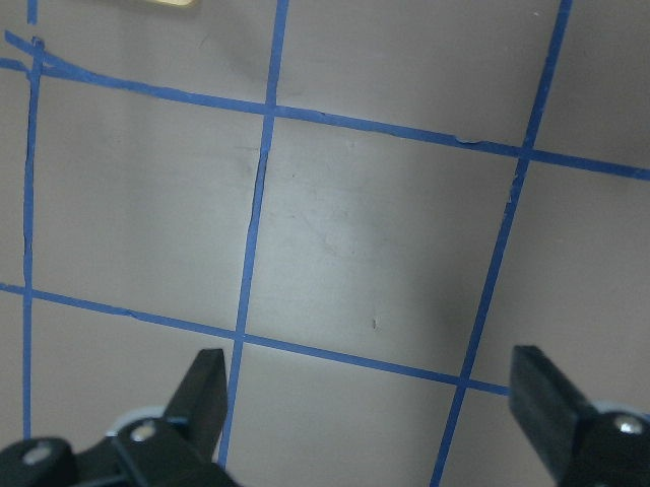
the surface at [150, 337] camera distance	512 millimeters.
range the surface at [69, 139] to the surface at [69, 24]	106 millimeters.
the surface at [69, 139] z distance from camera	469 millimeters.
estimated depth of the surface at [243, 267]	483 millimeters.
